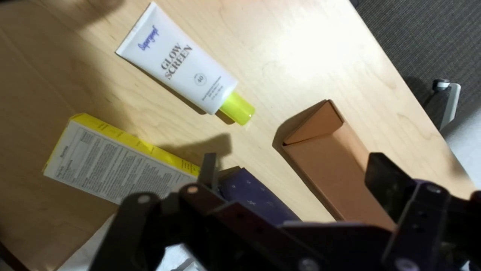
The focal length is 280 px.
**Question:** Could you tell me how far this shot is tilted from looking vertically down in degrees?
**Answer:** 17°

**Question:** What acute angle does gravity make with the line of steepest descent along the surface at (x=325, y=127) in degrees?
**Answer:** 1°

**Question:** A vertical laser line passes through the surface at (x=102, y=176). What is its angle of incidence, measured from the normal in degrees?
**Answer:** 1°

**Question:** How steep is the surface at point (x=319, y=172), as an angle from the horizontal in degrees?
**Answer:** 53°

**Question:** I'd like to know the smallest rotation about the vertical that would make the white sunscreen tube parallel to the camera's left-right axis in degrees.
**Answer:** 39°

